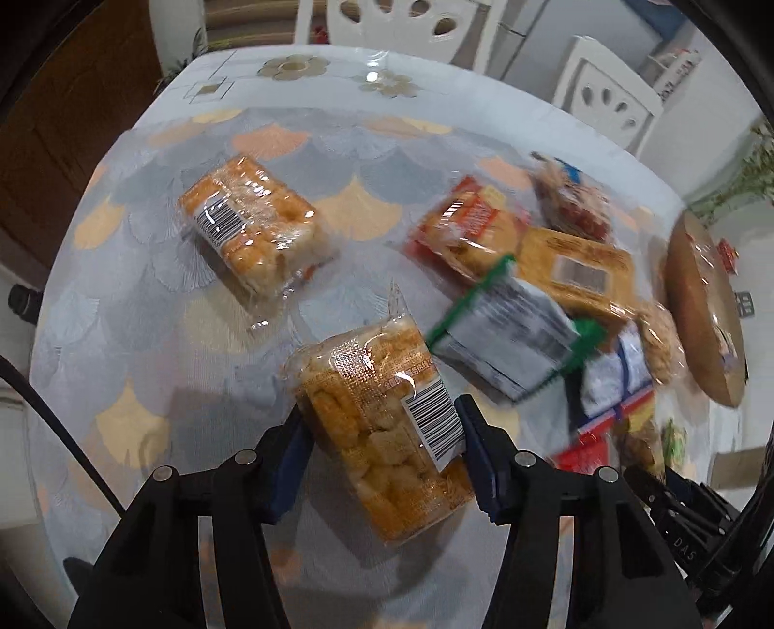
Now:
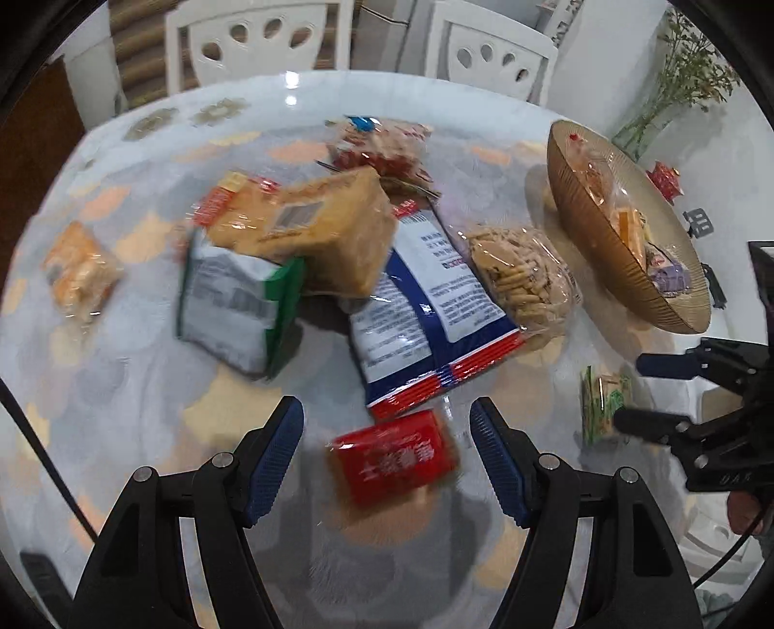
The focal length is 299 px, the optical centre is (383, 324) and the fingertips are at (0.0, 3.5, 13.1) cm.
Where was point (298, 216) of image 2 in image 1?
[586, 277]
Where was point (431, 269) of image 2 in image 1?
[627, 335]
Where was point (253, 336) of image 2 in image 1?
[537, 373]
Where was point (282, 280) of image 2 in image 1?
[586, 336]
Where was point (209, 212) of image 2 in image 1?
[476, 222]
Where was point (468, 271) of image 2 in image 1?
[640, 339]
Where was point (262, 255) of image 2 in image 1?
[560, 304]
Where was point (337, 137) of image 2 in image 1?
[549, 176]
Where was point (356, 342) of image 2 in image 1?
[584, 383]
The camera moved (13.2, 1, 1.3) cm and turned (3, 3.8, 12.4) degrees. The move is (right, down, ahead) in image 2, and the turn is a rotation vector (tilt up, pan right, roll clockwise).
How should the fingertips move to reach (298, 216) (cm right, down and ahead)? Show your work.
Same point in image 1: (586, 277)
Lens distortion: too large to triangulate
Depth by eye ≈ 12.5 cm
Right of the camera ≈ -3.9 cm
Down from the camera ≈ -4.9 cm
Offset = (right, down, depth) - fingertips = (-3.9, -4.9, 12.5) - (0.0, 3.5, 13.1) = (-3.9, -8.4, -0.6) cm
Between the fingers? no
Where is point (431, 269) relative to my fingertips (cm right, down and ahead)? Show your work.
Same point in image 1: (627, 335)
Lens distortion: too large to triangulate
Depth by eye ≈ 15.3 cm
Right of the camera = (x - centre x) · depth / focal length = (431 - 383) · 15.3 / 299 = 2.5 cm
Down from the camera = (y - centre y) · depth / focal length = (269 - 324) · 15.3 / 299 = -2.8 cm
Offset = (right, down, depth) - fingertips = (2.5, -2.8, 15.3) - (0.0, 3.5, 13.1) = (2.5, -6.3, 2.2) cm
Between the fingers? no
